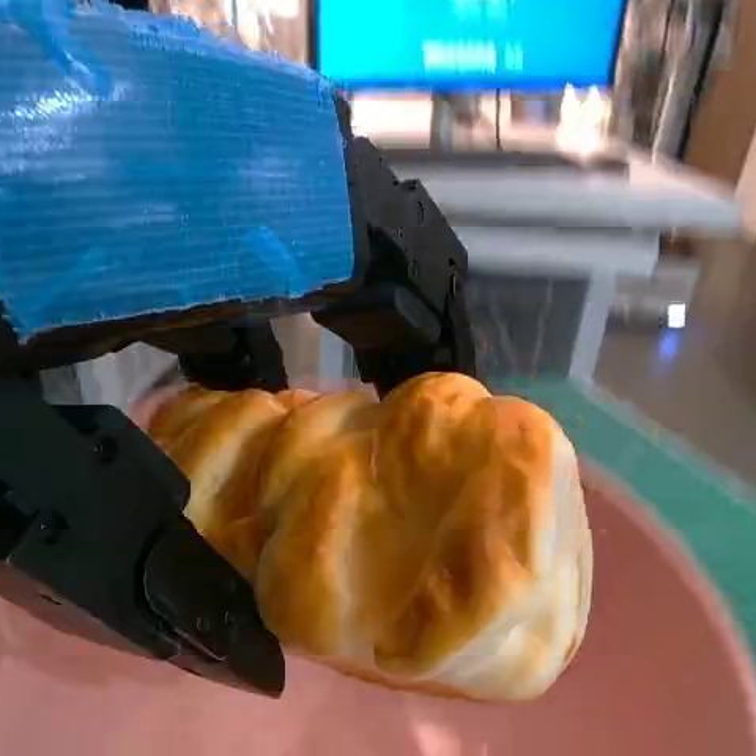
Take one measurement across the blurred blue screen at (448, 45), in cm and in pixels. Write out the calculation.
Physical size ≈ 48.1 cm
Edges: (317, 45), (613, 45)
Size in pixels = 613 - 317 = 296 px
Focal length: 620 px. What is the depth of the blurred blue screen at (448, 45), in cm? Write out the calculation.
Distance from the camera = focal length · physical size / size in pixels = 620 · 48.1 / 296 = 100.8 cm
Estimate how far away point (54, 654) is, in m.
0.181
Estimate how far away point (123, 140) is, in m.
0.062
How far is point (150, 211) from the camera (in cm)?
6.5
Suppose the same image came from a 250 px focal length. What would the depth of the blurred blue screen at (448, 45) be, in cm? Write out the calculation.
Distance from the camera = focal length · physical size / size in pixels = 250 · 48.1 / 296 = 40.6 cm
